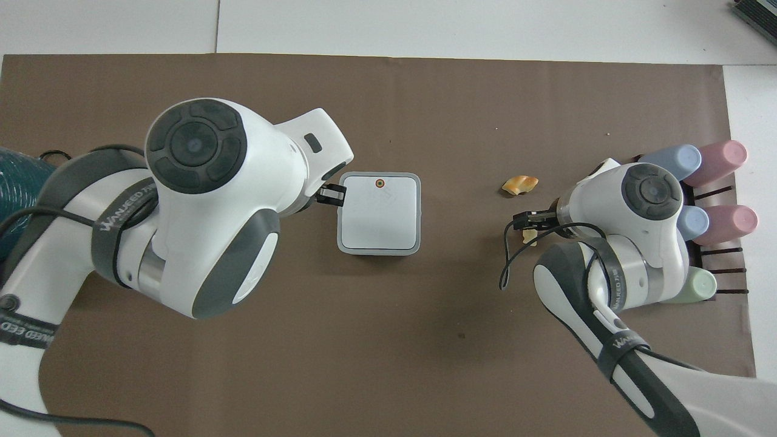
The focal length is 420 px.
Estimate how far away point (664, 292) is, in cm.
51.3
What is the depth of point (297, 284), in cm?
85.7
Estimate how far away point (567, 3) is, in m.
0.96
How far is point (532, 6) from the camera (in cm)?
96.1
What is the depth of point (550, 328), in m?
0.85
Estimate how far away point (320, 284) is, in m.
0.86
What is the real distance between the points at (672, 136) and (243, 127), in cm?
94.7
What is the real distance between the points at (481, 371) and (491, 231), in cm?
28.6
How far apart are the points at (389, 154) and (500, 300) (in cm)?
38.6
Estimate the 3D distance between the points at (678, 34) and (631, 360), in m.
0.86
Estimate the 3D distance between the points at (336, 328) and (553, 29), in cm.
81.6
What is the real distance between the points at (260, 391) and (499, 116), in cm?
76.2
